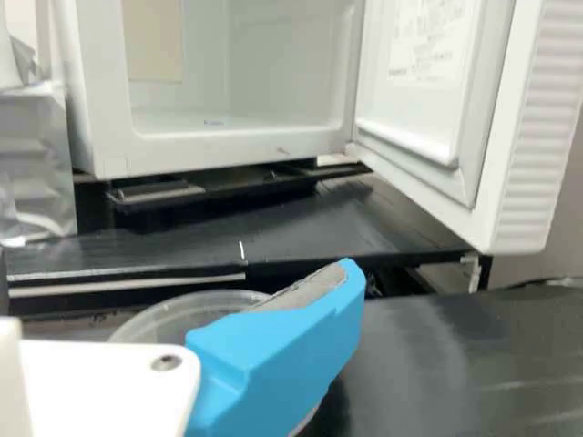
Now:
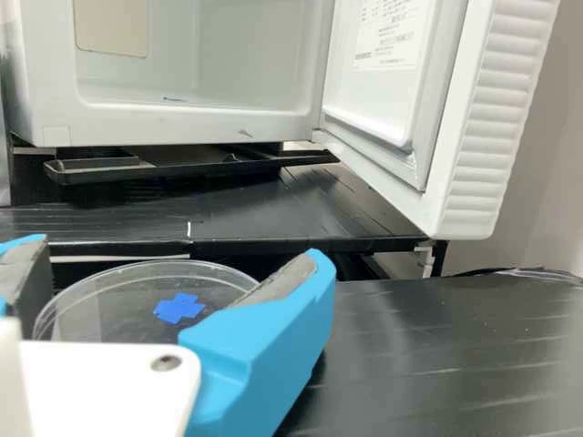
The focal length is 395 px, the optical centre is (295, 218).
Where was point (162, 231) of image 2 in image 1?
[217, 253]
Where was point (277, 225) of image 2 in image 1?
[323, 241]
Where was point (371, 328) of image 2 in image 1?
[431, 344]
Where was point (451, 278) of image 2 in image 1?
[502, 290]
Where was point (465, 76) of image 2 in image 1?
[511, 96]
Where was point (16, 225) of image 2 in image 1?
[84, 252]
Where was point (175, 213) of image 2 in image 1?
[226, 234]
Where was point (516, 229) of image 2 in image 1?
[564, 236]
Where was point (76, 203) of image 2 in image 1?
[135, 228]
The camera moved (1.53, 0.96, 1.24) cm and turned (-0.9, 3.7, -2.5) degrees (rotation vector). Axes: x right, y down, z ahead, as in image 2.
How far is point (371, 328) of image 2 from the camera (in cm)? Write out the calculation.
In image 1: (431, 344)
Lens distortion: small
Corrected for the turn = (431, 344) rotated by (0.9, -3.7, 2.5) degrees = (397, 340)
Disparity in x = 397 − 371 = 26 px
Pixels from centre = 397 − 295 = 102 px
Depth = (focal length × move right − pixels from centre × move ahead) ÷ disparity = (395 × 1.53 − 102 × 1.24) ÷ 26 = (604.35 − 126.48) ÷ 26 = 477.87 ÷ 26 = 18.4 cm
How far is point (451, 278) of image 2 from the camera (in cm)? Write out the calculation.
In image 1: (502, 290)
Lens distortion: small
Corrected for the turn = (502, 290) rotated by (0.9, -3.7, 2.5) degrees = (467, 290)
Disparity in x = 467 − 451 = 16 px
Pixels from centre = 467 − 295 = 172 px
Depth = (focal length × move right − pixels from centre × move ahead) ÷ disparity = (395 × 1.53 − 172 × 1.24) ÷ 16 = (604.35 − 213.28) ÷ 16 = 391.07 ÷ 16 = 24.4 cm
